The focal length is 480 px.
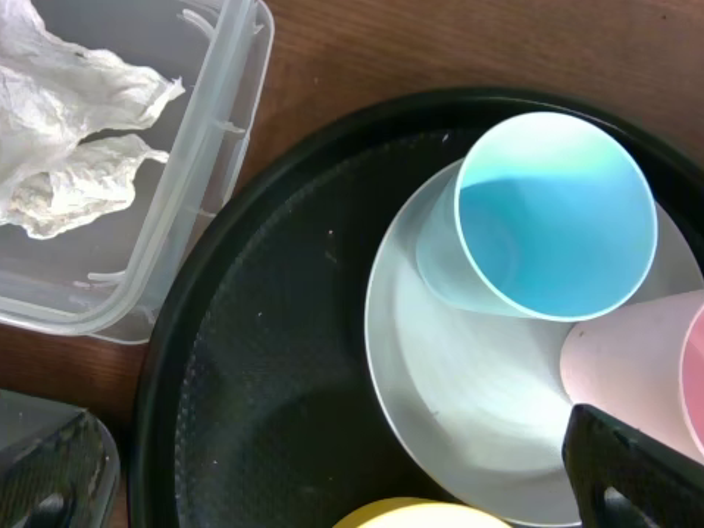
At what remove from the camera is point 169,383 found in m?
0.212

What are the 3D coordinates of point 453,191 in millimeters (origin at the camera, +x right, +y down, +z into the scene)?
(35, -25, 169)

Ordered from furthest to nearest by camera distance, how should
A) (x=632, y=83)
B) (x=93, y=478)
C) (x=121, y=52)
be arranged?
(x=632, y=83)
(x=121, y=52)
(x=93, y=478)

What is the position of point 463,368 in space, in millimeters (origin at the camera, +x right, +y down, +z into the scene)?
(57, 54, 248)

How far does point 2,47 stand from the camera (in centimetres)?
21.4

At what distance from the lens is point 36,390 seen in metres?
0.213

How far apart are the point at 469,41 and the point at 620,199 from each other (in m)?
0.151

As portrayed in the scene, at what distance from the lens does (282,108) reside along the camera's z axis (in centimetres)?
25.8

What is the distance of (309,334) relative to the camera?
0.239 m

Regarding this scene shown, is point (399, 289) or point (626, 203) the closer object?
point (626, 203)

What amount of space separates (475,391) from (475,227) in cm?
8.6

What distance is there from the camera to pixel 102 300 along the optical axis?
0.716 feet

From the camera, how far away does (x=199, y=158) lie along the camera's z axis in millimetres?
237

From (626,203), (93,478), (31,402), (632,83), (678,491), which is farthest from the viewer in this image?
(632,83)

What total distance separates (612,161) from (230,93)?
181 mm

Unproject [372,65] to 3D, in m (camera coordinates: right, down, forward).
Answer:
(0.012, -0.113, 0.272)

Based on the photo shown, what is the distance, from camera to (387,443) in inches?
9.37

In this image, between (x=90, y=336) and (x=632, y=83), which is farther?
(x=632, y=83)

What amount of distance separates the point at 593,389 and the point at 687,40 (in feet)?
0.817

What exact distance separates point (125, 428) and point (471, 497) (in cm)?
16.4

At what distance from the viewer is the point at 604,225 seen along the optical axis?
0.193 m

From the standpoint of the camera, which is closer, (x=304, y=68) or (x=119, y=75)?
(x=119, y=75)

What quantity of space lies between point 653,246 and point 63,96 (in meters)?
0.243
